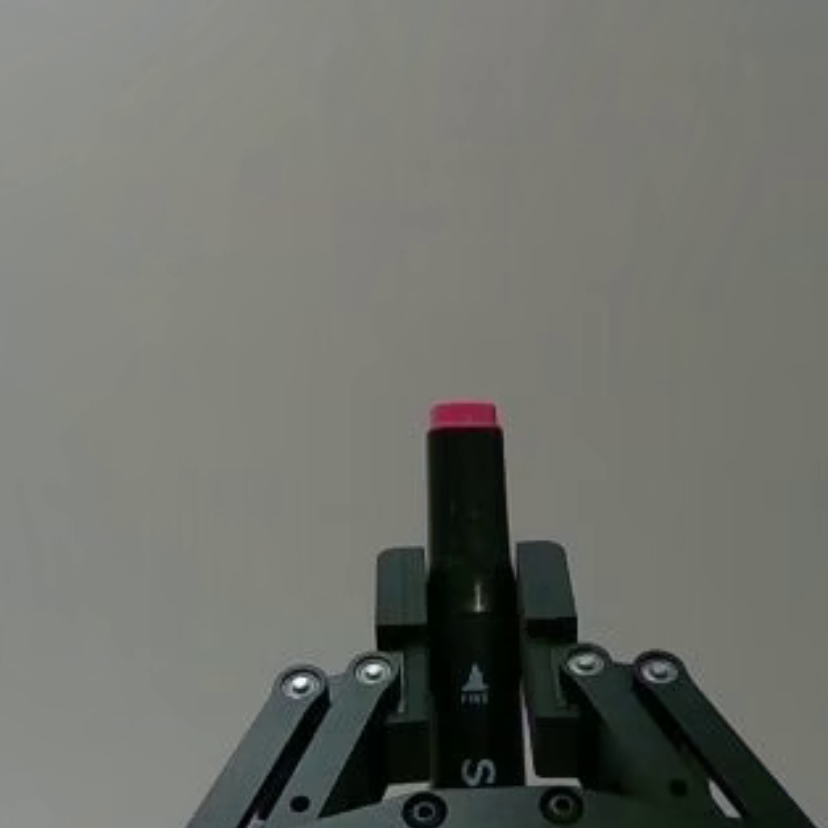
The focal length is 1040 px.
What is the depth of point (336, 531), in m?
0.379
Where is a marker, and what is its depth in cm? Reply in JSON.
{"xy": [470, 570], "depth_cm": 16.3}
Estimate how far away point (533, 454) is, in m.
0.351
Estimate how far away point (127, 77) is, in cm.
38.5
